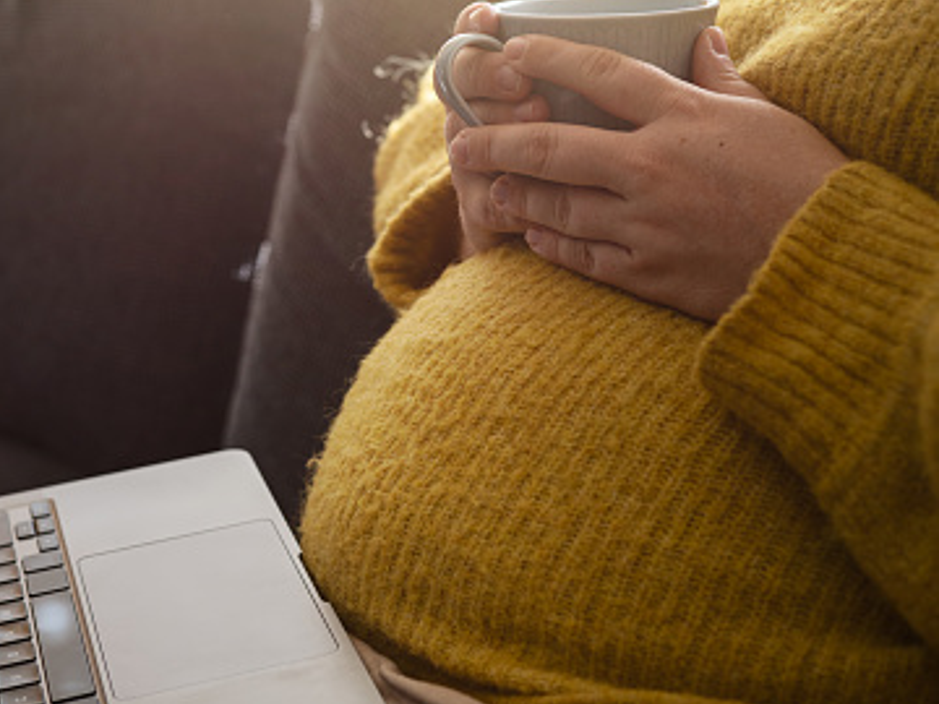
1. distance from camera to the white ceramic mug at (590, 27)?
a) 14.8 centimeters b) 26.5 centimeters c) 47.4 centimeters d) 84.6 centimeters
d
